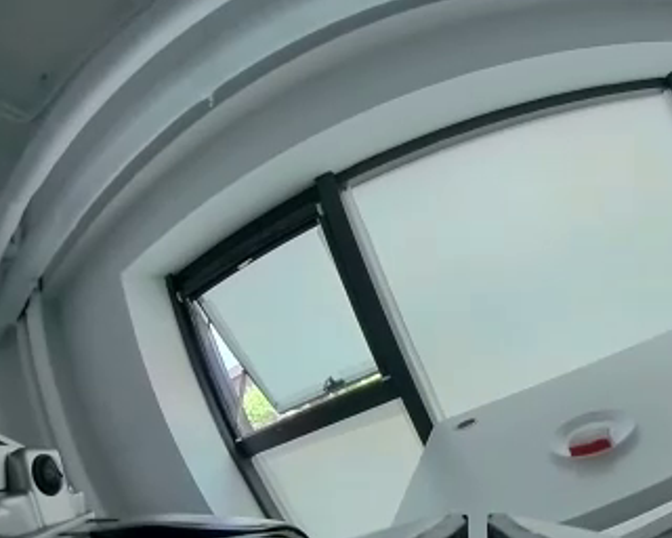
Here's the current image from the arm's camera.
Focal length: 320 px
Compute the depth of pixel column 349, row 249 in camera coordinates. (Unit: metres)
1.189 m
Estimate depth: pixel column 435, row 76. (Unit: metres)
0.938 m
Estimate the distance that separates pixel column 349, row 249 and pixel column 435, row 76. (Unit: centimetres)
62.9 cm
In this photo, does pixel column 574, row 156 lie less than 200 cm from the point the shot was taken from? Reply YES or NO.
YES
